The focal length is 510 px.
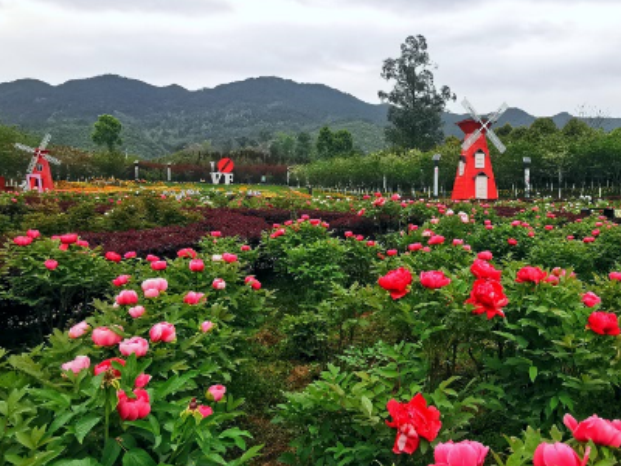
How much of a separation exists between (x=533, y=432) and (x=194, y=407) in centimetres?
158

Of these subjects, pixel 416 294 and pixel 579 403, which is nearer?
pixel 579 403

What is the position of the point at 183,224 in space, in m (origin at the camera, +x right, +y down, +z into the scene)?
(-2.27, -0.19, 10.35)

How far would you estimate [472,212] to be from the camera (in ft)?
36.2

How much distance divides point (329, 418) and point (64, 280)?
3.83 m

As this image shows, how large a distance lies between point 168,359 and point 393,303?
1.56 meters

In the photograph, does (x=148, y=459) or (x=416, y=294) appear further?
(x=416, y=294)

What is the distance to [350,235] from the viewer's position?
8.05 metres

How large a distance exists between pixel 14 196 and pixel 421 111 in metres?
47.0

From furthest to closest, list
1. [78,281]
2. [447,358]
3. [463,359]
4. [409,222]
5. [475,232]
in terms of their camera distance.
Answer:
[409,222]
[475,232]
[78,281]
[463,359]
[447,358]

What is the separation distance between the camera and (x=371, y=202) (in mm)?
12270

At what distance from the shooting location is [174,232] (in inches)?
322

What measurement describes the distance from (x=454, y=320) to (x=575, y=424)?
5.02 feet

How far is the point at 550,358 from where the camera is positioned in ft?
9.73

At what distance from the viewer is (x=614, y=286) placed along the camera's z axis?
377cm

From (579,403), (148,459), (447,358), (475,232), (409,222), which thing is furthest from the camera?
(409,222)

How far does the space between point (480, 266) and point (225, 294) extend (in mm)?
2813

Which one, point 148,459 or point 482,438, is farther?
point 482,438

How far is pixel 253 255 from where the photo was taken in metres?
7.15

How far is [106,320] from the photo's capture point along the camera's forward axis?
11.1 feet

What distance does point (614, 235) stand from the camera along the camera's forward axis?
23.6 ft

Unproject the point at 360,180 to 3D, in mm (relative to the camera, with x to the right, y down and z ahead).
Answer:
(5235, -5077, 48730)

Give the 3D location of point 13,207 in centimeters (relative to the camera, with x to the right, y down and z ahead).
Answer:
(-522, -51, 1048)
